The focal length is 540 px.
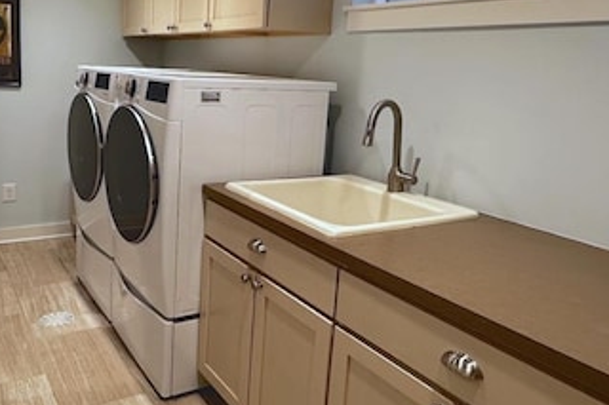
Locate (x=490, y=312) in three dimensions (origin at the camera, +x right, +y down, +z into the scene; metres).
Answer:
(0.35, 0.20, 1.07)

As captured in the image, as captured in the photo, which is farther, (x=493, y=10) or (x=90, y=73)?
(x=90, y=73)

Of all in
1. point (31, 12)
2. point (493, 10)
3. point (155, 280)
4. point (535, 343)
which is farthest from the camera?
point (31, 12)

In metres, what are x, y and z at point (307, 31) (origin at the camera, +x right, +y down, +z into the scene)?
(0.01, -0.79, 2.37)

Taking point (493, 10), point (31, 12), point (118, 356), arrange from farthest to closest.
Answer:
point (31, 12) > point (118, 356) > point (493, 10)

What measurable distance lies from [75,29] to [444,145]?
9.42 feet

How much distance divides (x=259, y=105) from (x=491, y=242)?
0.98 meters

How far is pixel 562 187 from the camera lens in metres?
1.64

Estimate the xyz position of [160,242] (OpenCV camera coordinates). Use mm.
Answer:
(-544, 142, 2012)

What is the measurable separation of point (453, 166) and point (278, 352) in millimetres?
873

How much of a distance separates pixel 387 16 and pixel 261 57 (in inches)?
38.2

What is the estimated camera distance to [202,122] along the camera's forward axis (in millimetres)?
1918

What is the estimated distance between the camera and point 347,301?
1393 millimetres

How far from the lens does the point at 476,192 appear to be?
1.86 meters

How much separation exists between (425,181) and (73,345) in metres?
1.78

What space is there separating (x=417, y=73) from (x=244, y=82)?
656 mm

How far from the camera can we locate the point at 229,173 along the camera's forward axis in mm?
2042

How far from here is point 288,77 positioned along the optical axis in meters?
2.67

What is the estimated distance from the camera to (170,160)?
190cm

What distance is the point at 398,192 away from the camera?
1993mm

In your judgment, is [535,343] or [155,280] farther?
[155,280]

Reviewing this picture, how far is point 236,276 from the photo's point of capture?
1882 millimetres
